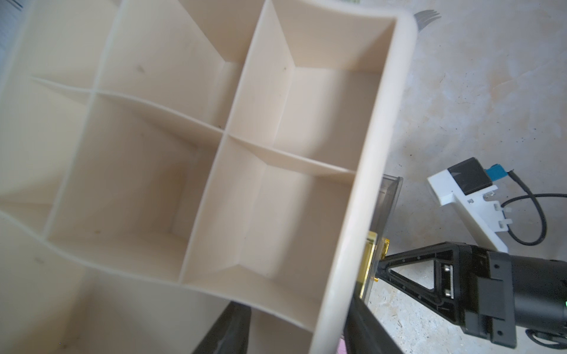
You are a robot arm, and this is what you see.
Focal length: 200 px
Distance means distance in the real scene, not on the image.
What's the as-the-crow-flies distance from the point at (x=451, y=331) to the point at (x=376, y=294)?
They're about 0.093 m apart.
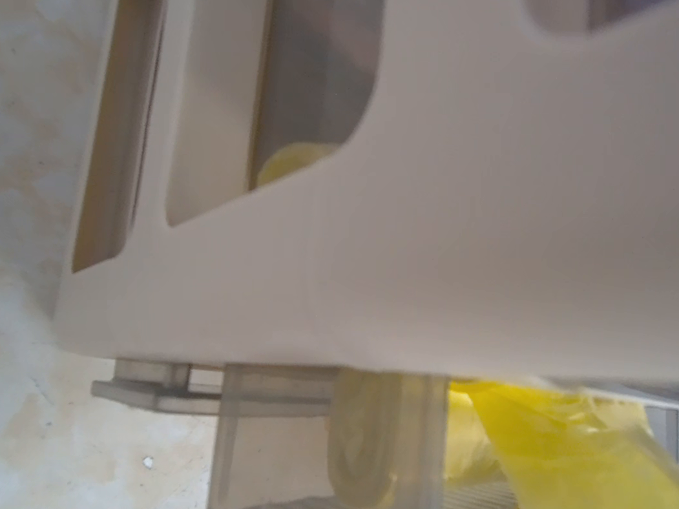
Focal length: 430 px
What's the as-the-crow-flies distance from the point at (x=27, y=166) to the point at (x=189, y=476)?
They're about 0.121 m apart.
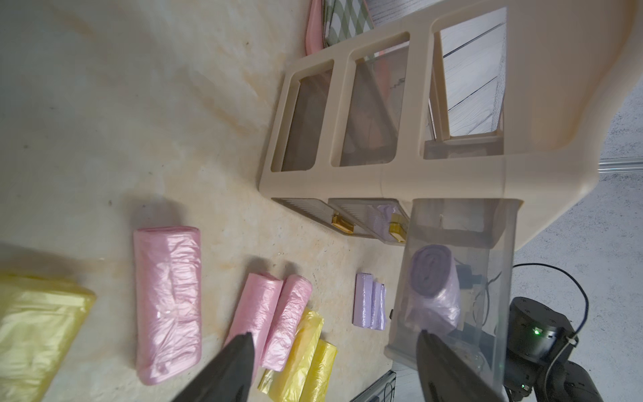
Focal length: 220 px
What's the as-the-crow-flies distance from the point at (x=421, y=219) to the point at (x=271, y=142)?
They're about 0.175 m apart.
